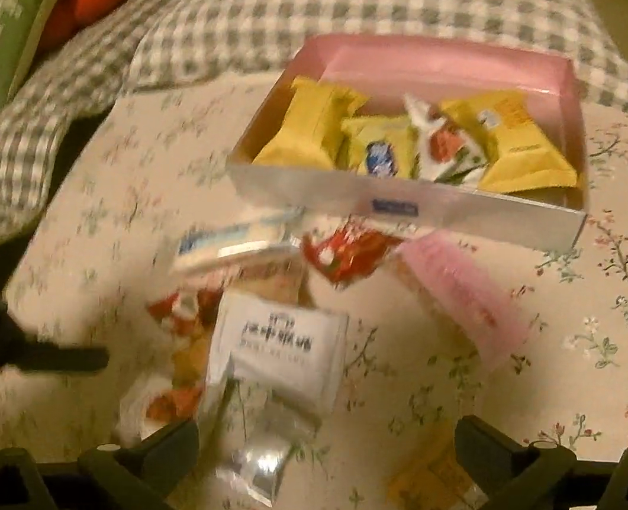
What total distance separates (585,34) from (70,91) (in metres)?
0.57

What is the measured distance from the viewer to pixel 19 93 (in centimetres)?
47.4

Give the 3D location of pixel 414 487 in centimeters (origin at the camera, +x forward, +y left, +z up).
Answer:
(19.8, -5.2, -11.8)

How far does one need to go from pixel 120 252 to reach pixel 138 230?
25 millimetres

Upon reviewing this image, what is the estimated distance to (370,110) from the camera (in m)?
0.38

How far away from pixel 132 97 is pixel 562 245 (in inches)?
19.08

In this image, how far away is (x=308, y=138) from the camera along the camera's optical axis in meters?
0.32

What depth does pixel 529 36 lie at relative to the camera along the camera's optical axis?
34.1 centimetres

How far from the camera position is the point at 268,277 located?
27.4cm

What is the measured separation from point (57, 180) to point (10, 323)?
0.982ft

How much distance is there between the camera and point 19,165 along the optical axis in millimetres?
413

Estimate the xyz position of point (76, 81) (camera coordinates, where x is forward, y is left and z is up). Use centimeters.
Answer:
(47.0, 29.8, 23.0)

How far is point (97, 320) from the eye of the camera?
0.32 metres

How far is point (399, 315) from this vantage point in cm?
26.8

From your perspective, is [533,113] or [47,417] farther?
[533,113]

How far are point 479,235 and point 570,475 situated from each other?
229 millimetres

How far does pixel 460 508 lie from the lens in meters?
0.18

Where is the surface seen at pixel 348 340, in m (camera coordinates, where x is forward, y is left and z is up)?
(0.268, -0.021, -0.053)

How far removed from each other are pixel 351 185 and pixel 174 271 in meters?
0.14

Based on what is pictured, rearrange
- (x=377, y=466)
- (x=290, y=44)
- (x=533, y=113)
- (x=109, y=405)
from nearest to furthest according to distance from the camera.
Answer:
(x=377, y=466) < (x=109, y=405) < (x=533, y=113) < (x=290, y=44)

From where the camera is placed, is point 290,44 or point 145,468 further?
point 290,44

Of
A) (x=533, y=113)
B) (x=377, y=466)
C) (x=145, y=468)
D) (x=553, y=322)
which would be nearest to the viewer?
(x=145, y=468)

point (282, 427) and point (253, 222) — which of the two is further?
point (253, 222)
